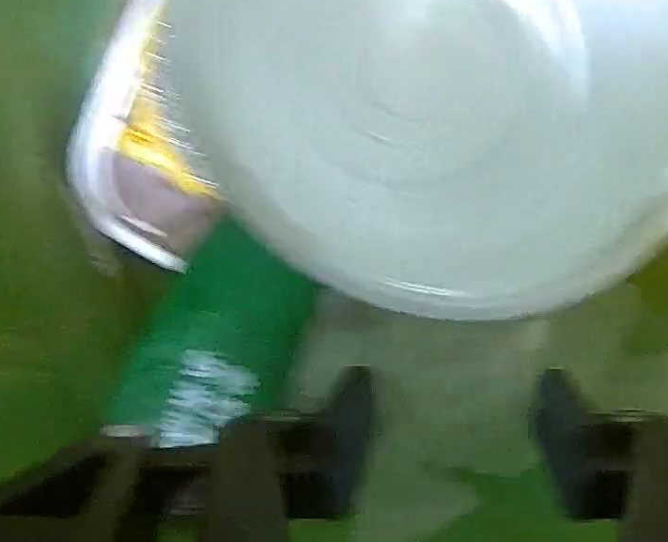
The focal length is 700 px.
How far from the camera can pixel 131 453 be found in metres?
0.089

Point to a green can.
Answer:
[211, 344]

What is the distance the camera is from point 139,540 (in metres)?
0.079

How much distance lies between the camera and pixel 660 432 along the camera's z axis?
0.090m

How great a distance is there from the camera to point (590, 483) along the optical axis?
9.0 cm

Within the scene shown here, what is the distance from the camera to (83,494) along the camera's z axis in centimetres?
8.4

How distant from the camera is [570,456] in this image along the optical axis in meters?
0.097
